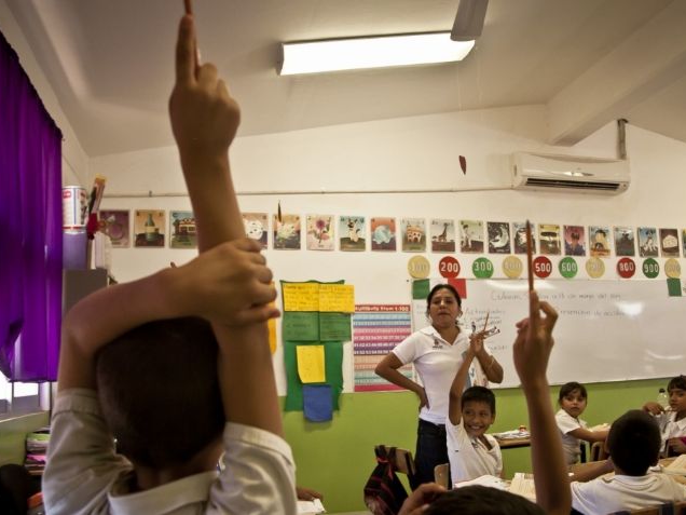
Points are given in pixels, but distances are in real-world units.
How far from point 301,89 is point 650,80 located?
2380 mm

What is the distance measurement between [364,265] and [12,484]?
2.91 meters

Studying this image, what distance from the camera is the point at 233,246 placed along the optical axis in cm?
52

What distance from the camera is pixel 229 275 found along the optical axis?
508mm

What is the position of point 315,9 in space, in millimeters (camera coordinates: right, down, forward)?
(-137, -1254, 3233)

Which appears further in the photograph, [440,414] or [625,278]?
[625,278]

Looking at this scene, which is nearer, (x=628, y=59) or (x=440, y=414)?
(x=440, y=414)

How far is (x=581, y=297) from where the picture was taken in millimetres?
5352

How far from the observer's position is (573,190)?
5.55 m

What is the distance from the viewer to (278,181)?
4.91 metres

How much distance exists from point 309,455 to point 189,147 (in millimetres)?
4385

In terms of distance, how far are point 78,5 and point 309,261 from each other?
2575 millimetres

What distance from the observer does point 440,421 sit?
3.22m

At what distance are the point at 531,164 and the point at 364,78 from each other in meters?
1.84

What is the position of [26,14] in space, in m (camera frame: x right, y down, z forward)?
(-1.31, -1.01, 2.73)

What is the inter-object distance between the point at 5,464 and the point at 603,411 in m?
4.39

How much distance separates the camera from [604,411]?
523 cm

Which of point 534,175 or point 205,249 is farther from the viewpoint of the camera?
point 534,175

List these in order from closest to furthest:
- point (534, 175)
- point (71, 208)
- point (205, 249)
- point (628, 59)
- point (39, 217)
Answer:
point (205, 249) → point (39, 217) → point (71, 208) → point (628, 59) → point (534, 175)

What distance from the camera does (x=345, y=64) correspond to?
3.84 m

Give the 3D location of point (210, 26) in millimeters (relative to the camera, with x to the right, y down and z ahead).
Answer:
(-640, -1123, 3143)

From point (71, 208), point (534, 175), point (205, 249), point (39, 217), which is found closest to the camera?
point (205, 249)

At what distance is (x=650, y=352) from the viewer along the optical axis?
5.43 m
